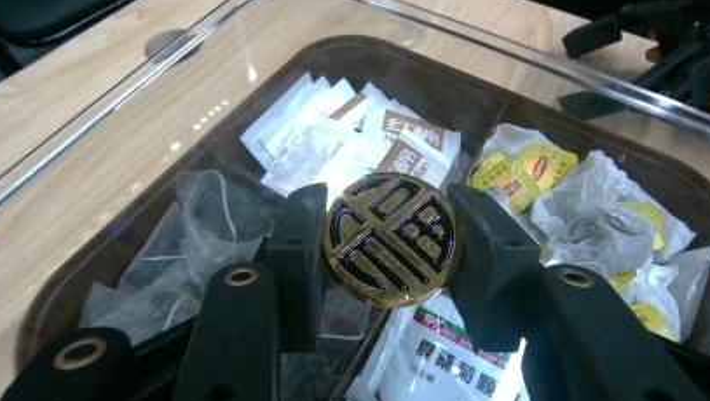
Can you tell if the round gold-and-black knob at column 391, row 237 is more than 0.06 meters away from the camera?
Yes.
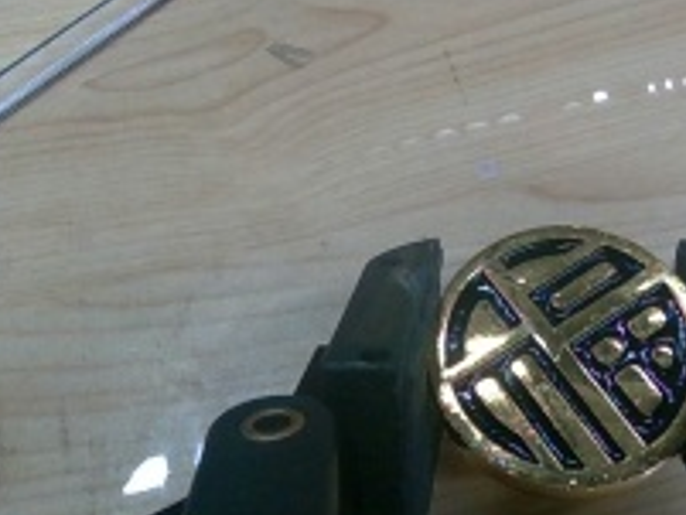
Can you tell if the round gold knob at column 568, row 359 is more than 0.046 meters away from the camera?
Yes.
